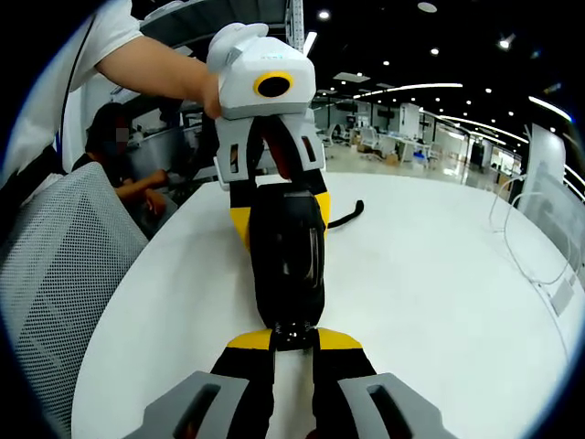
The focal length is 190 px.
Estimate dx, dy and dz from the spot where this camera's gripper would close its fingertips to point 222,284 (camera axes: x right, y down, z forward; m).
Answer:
(-0.075, -0.011, 0.049)

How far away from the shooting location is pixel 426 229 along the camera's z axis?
248mm

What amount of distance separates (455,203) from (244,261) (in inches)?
18.57

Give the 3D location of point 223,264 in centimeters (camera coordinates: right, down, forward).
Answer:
(-7.8, 3.5, 19.9)

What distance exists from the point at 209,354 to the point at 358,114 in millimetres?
6067

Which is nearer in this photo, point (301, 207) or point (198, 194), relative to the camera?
point (301, 207)

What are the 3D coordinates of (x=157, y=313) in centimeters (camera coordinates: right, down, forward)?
(-12.9, 7.6, 13.6)

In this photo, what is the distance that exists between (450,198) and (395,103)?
227.92 inches

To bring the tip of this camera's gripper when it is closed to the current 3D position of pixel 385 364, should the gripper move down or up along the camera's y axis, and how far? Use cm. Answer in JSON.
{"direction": "down", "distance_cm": 3.0}

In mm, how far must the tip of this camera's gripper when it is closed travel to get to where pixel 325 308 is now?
33

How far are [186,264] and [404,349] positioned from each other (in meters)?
0.232

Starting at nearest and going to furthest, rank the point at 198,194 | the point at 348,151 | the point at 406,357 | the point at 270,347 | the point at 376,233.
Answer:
the point at 270,347 < the point at 406,357 < the point at 376,233 < the point at 198,194 < the point at 348,151

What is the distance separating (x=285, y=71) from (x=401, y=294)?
204 mm

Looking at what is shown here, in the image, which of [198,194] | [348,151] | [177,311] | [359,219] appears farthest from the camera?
[348,151]

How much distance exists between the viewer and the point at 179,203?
3.005 feet

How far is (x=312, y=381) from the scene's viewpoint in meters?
0.097

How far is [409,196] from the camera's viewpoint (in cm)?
36.3

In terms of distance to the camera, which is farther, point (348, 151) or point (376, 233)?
point (348, 151)

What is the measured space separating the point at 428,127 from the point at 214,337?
241.62 inches

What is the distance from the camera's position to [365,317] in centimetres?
13.9

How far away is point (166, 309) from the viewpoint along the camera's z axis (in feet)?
0.464

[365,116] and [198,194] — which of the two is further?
[365,116]

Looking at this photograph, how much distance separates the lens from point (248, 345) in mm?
80

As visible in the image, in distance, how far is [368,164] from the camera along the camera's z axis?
363.9cm

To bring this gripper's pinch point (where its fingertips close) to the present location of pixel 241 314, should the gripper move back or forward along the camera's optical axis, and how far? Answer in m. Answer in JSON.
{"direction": "forward", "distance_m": 0.021}

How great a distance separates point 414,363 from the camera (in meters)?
0.096

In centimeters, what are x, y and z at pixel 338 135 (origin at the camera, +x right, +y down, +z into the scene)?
(122.0, -271.5, 487.0)
